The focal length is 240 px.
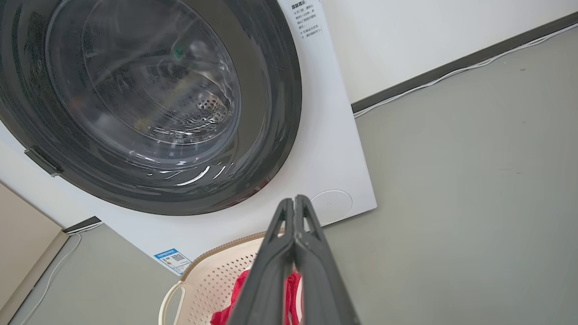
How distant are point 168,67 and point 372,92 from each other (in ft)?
2.754

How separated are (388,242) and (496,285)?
199mm

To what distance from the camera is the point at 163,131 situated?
1.494ft

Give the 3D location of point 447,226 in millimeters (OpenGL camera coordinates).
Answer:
(343, -137, -504)

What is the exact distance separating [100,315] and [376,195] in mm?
920

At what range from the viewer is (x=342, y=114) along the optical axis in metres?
0.448

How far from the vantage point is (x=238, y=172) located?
459 mm

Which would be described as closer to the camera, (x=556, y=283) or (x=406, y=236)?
(x=556, y=283)

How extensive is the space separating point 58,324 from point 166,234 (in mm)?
677

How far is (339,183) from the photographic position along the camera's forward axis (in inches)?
21.14

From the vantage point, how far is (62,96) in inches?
15.79

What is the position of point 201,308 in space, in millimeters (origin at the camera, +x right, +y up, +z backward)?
(-195, -326, -512)

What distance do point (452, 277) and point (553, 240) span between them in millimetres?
190

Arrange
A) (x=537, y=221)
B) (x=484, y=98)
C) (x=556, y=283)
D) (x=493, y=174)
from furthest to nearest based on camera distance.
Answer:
(x=484, y=98), (x=493, y=174), (x=537, y=221), (x=556, y=283)

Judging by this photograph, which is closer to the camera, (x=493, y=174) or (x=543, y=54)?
(x=493, y=174)

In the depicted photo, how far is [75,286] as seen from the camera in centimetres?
87.5

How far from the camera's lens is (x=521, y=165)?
542mm

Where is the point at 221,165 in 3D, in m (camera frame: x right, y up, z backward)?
(-0.126, -0.006, -0.450)

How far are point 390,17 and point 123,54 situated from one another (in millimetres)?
862

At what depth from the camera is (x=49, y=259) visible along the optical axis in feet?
3.652

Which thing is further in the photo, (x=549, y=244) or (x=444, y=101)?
(x=444, y=101)

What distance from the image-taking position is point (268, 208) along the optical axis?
0.554 meters

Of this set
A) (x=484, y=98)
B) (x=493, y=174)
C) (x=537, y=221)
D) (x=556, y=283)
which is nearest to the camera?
(x=556, y=283)
